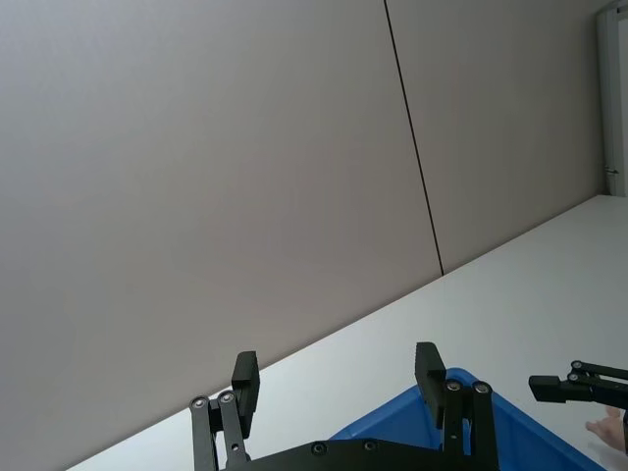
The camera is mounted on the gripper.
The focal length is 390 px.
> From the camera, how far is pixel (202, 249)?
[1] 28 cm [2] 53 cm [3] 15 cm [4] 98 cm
[2] 53 cm
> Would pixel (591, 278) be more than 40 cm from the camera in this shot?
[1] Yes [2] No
[1] Yes
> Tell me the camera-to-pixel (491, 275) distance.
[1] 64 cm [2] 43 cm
[1] 64 cm
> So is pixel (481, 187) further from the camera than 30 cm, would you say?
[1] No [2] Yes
[2] Yes
